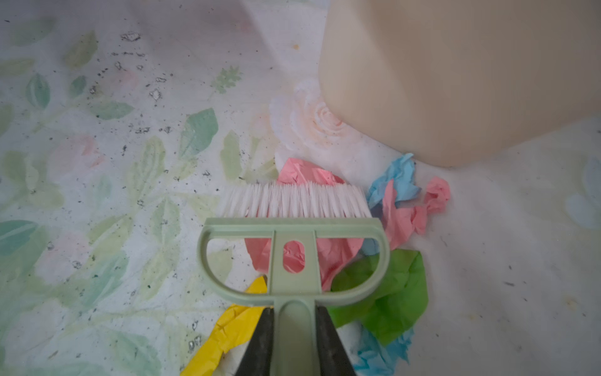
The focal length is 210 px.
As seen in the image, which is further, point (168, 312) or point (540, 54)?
point (168, 312)

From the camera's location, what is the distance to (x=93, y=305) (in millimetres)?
159

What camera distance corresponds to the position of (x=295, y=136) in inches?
8.10

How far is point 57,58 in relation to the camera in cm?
20.1

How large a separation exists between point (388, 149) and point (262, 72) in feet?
0.491

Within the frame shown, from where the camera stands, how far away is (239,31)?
0.227 m

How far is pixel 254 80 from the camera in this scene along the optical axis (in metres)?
0.215

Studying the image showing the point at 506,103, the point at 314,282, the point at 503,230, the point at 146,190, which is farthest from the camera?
the point at 503,230

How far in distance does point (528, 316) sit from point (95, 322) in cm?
36.2

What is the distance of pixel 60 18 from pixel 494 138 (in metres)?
0.401

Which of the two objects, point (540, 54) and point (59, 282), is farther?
point (59, 282)

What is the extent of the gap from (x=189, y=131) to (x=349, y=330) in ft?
0.706

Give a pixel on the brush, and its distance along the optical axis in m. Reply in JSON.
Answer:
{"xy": [295, 208], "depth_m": 0.135}

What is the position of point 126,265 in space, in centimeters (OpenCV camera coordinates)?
(-13.3, 5.0, 16.7)

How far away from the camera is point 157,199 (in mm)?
180

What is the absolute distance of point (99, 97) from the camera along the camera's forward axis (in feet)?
0.643

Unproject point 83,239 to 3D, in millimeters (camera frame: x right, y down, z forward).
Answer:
(-169, 30, 168)

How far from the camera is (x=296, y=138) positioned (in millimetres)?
205
